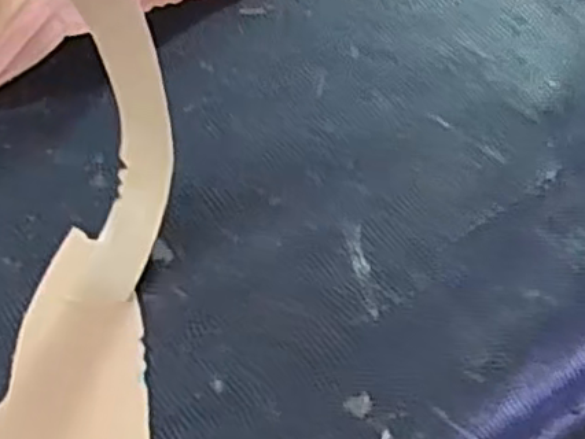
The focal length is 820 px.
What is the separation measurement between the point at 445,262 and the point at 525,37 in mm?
102

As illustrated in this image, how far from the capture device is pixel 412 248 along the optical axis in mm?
292

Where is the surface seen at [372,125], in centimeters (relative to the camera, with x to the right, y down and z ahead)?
(3.1, -3.6, 31.1)

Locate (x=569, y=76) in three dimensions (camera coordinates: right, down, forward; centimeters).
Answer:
(11.0, -5.7, 30.9)

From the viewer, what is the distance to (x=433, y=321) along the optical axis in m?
0.282

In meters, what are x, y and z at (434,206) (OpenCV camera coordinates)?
(0.052, -0.005, 0.296)

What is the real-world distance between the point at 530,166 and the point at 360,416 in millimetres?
109

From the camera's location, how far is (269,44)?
12.85 inches

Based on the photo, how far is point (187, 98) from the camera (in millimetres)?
318

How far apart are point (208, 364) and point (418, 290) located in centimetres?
7.5

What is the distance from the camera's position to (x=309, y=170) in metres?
0.307

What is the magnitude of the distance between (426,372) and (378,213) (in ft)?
0.195

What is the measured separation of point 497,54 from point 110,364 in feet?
0.599

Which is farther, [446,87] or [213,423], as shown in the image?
[446,87]

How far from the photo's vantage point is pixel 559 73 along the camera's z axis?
1.018 feet

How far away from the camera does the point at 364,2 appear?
329mm

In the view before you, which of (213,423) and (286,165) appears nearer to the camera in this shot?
(213,423)

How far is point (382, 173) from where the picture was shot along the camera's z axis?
0.998ft

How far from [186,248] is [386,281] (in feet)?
0.235

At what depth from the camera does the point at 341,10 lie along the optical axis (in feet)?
1.078
